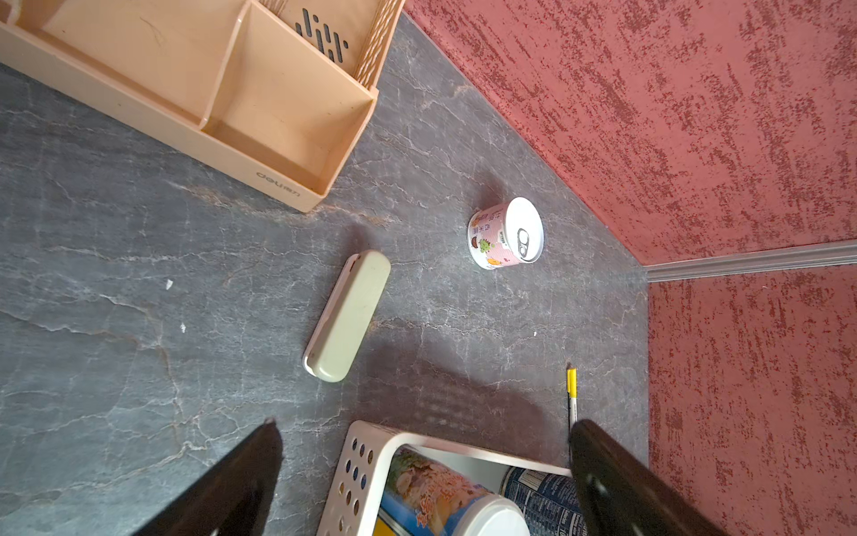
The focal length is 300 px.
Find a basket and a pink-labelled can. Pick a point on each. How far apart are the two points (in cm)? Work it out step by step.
Basket: at (254, 94), depth ~ 23.3 cm
Pink-labelled can: at (504, 229), depth ~ 34.3 cm
Offset across the image ~ 23.9 cm
Depth offset = 34.3 - 23.3 = 11.0 cm
Total distance = sqrt(offset across the image**2 + depth offset**2) = sqrt(23.9**2 + 11.0**2) = 26.3 cm
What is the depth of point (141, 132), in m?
0.202
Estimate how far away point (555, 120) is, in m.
0.493
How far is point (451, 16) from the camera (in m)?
0.394
